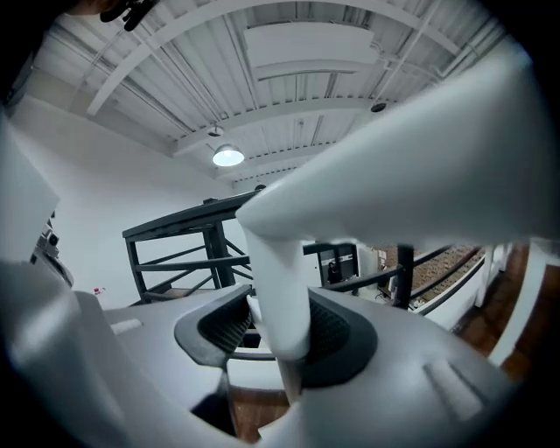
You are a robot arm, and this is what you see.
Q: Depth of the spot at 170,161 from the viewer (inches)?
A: 85.7
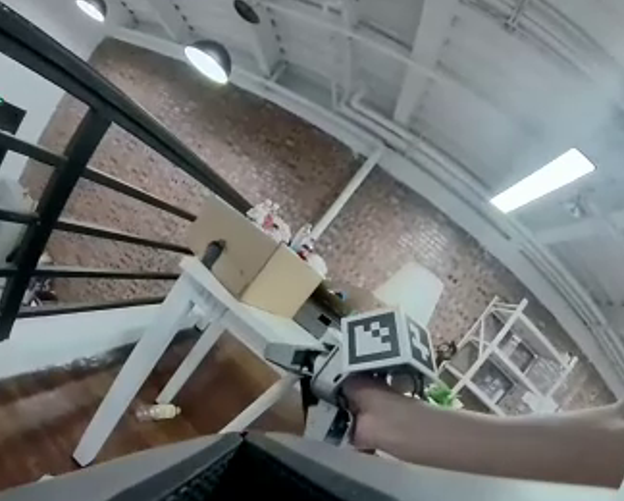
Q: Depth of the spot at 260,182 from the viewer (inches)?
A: 147.2
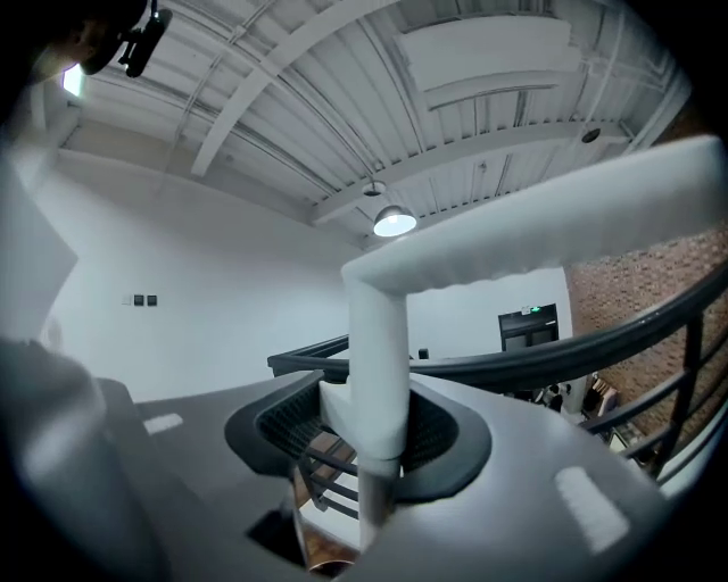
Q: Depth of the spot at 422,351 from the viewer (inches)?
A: 109.4
